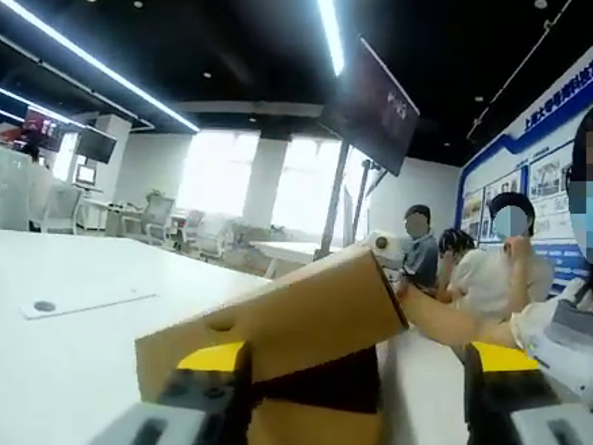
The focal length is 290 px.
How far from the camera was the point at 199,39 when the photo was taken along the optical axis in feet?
8.361

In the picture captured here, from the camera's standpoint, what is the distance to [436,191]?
406.9 cm

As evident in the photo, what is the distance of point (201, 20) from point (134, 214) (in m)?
2.299

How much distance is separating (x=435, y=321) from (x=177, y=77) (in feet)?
13.727

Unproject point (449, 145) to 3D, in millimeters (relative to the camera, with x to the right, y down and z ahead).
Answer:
(2282, -1197, 3765)

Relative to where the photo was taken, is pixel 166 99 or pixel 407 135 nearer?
pixel 407 135

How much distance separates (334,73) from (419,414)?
10.999ft

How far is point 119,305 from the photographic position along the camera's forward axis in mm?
392

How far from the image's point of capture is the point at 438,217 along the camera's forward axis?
13.179 ft

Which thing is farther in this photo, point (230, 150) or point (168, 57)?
point (230, 150)

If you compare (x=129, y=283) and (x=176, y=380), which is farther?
(x=129, y=283)

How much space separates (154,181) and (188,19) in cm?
347.9

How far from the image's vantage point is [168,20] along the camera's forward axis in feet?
7.149

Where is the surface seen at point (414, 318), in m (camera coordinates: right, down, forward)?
(0.228, 0.194, 0.509)

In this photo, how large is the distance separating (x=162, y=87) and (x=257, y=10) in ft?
7.851

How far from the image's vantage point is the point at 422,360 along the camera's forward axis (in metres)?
0.380

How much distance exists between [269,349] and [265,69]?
354.8 centimetres

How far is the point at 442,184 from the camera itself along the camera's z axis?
406.1cm

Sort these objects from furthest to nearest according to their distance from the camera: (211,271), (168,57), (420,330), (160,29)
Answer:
(168,57) > (160,29) > (211,271) > (420,330)

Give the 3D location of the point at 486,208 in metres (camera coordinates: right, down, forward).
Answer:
(2.199, -0.162, 2.774)

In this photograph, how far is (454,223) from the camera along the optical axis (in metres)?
3.944

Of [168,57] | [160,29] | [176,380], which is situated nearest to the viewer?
[176,380]

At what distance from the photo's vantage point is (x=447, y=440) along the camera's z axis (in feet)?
0.580
